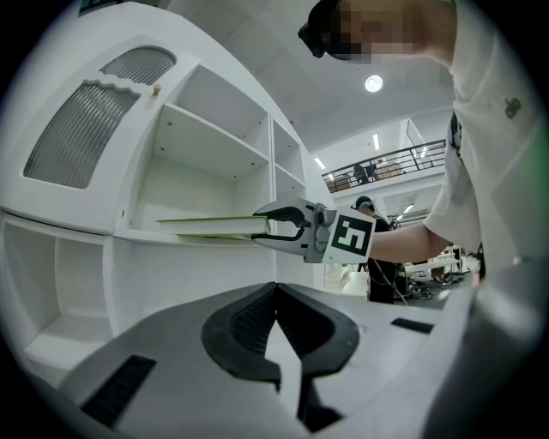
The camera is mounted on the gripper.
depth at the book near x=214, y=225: 21.9 centimeters.
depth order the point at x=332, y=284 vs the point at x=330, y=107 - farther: The point at x=330, y=107.
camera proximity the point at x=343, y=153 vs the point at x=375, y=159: The point at x=375, y=159.
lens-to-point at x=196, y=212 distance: 45.2 centimeters.
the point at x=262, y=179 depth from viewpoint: 48.3 centimeters.
